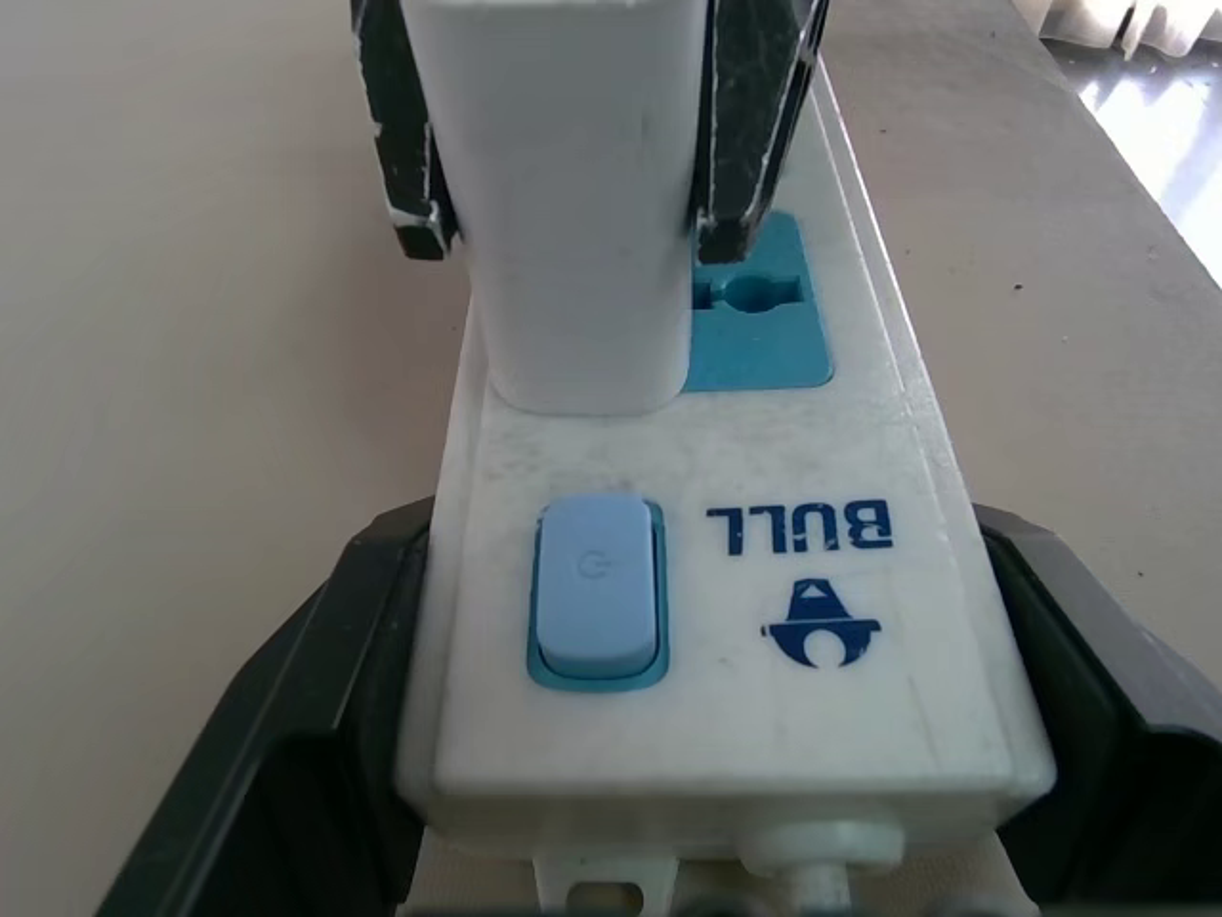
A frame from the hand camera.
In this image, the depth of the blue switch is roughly seven centimetres.
